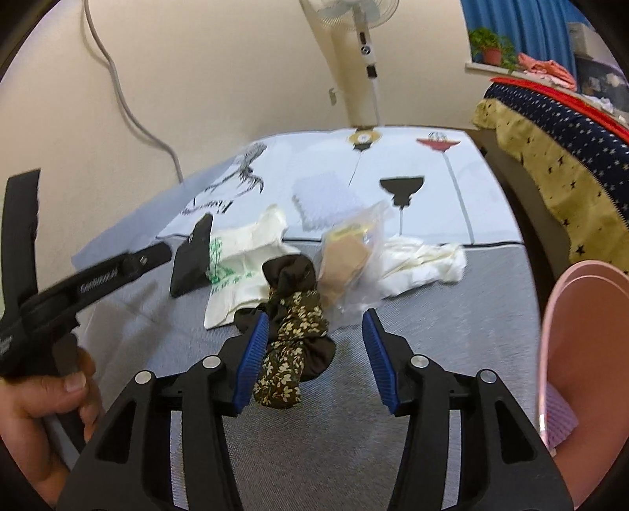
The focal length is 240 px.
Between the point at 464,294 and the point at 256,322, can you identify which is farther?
the point at 464,294

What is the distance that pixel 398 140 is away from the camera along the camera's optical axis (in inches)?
14.13

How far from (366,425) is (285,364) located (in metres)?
0.058

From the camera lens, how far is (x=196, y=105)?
1.179 feet

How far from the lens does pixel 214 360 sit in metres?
0.075

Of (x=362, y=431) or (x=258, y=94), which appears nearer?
(x=362, y=431)

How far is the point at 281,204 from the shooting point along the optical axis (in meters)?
0.299

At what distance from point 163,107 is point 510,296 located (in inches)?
20.49

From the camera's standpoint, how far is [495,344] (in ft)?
0.373

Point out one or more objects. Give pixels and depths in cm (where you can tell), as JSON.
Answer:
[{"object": "pink bin", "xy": [581, 346]}, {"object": "crumpled white tissue", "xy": [420, 259], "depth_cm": 16.1}, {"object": "clear wrapper", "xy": [349, 259]}, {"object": "dark floral cloth", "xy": [293, 334], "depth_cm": 13.3}]

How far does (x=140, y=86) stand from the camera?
0.237 m

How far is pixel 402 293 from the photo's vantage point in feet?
0.545

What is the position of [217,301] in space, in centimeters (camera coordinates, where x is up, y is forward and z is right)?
(-3.7, 19.6, -8.3)

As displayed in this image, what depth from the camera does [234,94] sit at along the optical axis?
0.445 m

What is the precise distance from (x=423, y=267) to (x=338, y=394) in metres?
0.102

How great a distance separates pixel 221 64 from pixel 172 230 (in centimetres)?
39.4

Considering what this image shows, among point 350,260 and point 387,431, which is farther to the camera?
point 350,260

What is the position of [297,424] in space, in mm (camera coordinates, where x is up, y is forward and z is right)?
(-98, 118, -10)
